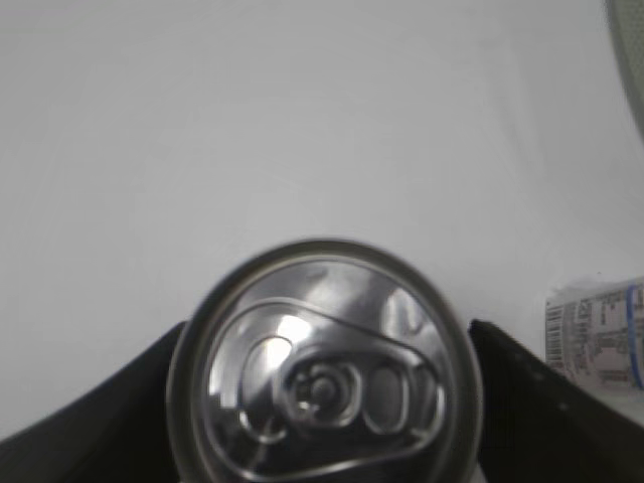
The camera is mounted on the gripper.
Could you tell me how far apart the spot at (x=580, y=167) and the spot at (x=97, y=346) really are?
~22.5cm

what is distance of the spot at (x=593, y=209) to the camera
It's about 22.1cm away.

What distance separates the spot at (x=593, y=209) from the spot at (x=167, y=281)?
I get 19.0cm.

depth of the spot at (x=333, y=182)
Roughly 22.5cm.

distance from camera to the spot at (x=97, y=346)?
Depth: 20.8cm.

